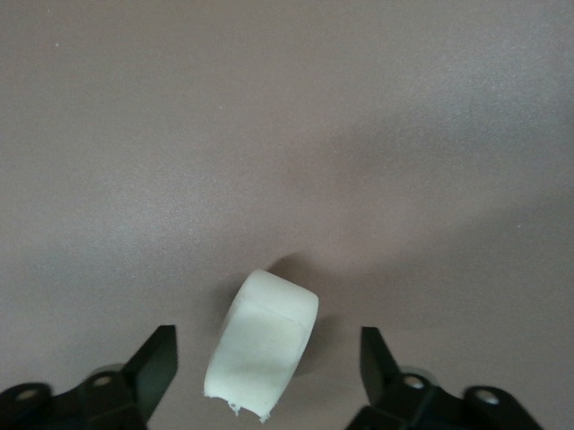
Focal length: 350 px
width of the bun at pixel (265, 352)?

Approx. 0.035 m.

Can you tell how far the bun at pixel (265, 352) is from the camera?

Approx. 0.147 m.

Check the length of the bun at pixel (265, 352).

Approx. 0.062 m.

